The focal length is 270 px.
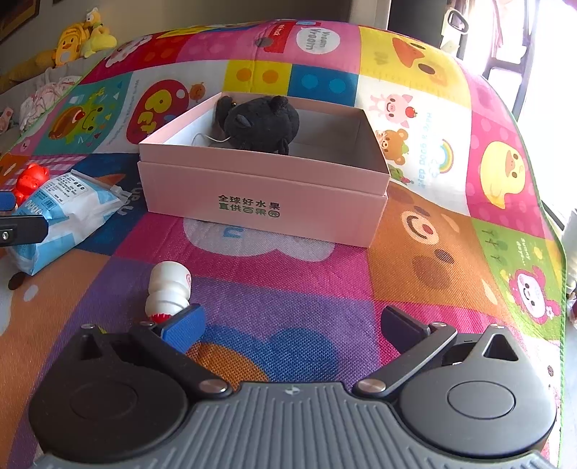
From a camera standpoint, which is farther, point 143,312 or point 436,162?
point 436,162

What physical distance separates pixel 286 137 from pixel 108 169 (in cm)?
23.8

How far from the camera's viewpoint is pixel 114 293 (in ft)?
0.508

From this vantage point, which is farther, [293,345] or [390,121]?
[390,121]

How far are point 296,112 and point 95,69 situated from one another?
50.6cm

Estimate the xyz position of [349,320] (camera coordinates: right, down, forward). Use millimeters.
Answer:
(37, 49, 164)

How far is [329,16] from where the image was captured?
84.9cm

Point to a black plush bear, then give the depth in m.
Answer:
(259, 123), 0.279 m

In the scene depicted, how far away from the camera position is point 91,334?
68 mm

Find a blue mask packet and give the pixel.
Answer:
(61, 217)

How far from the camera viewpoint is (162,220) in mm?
218

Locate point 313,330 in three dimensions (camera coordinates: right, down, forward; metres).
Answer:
(0.013, 0.053, 0.156)

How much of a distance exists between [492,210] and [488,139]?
0.407ft

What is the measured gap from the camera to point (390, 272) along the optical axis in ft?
0.657

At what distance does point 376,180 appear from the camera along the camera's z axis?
180 mm

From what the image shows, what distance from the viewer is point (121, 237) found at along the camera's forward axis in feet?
0.647

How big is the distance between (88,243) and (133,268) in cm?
6.4

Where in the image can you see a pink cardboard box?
(252, 188)

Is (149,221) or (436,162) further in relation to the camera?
(436,162)

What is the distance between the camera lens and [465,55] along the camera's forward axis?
79.00 inches
